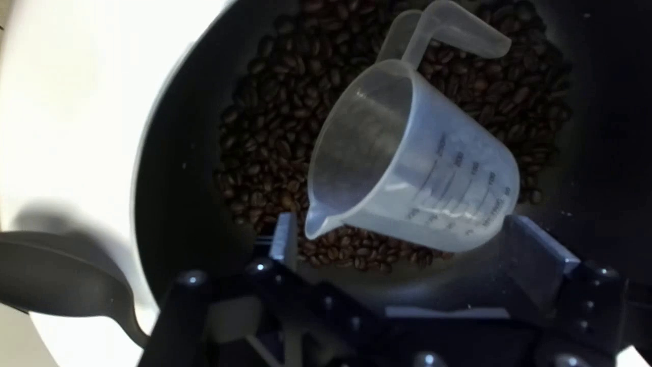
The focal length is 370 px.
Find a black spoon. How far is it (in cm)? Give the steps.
Position in the image: (61, 278)
Edges: (65, 316), (87, 240)
Size in pixels = sqrt((87 - 65)^2 + (316 - 240)^2) = 79 px
Physical size: about 4.9 cm
Distance from the camera = focal length * physical size / size in pixels = 370 * 4.9 / 79 = 22.9 cm
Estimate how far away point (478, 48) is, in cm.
20.1
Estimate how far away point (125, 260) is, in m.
0.263
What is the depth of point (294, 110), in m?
0.208
